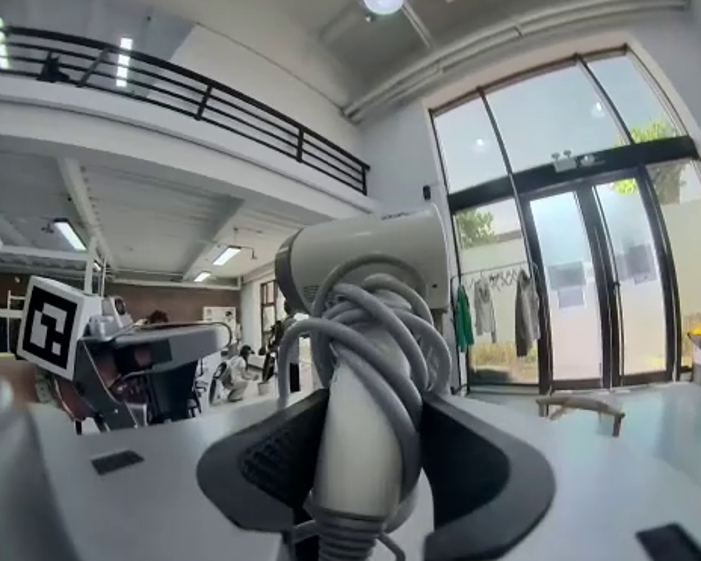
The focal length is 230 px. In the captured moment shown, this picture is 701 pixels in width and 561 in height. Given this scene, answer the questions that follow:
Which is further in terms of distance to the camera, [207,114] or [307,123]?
[307,123]

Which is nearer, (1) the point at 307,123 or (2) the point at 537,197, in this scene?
(2) the point at 537,197

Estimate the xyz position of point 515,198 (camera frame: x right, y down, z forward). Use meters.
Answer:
(2.022, -1.033, 2.308)

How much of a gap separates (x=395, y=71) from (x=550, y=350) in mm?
5178

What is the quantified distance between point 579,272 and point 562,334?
0.722 meters

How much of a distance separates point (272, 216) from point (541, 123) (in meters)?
3.916

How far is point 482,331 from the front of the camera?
2157 millimetres

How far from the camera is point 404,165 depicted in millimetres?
3225

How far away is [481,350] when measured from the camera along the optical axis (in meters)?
2.542

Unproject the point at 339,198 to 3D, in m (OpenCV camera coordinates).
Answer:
(-0.154, -1.023, 2.794)

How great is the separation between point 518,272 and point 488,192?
48.68 inches

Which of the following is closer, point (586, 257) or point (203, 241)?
point (586, 257)

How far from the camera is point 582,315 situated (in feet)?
5.641

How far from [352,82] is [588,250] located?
4851 millimetres

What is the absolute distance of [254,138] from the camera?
93.60 inches

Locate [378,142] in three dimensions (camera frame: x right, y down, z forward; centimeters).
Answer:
(43.9, -240.1, 362.0)

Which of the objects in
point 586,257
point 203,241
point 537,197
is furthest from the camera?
point 203,241

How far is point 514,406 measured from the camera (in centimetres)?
185.7

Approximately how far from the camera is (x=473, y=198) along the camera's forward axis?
269.3 cm

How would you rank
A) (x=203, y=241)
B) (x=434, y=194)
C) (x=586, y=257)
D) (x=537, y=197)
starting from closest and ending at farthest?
(x=586, y=257)
(x=537, y=197)
(x=434, y=194)
(x=203, y=241)

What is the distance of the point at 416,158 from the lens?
10.152ft

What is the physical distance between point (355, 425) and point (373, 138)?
14.669ft

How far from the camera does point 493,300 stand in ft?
7.743
